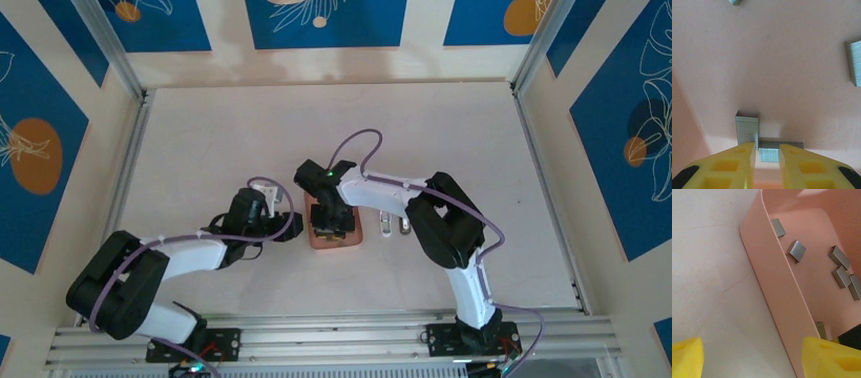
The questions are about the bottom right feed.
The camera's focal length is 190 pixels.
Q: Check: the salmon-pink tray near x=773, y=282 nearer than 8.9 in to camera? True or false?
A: true
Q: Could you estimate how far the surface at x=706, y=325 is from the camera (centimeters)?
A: 11.5 cm
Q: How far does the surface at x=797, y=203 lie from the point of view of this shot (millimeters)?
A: 174 mm
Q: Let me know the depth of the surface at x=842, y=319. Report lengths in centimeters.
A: 18.3 cm
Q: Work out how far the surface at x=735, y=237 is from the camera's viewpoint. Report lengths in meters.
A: 0.140 m
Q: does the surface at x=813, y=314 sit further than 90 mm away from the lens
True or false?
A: true
